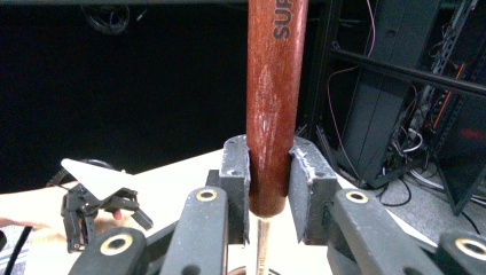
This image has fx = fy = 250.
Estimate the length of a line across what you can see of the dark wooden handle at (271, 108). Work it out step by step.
Real size ≈ 1.6 cm
Opposite edges: (247, 107), (296, 109)
Size in the image = √((296 - 247)² + (109 - 107)²) = 49 px
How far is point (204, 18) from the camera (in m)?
1.059
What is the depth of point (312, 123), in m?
1.591
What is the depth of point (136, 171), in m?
1.250
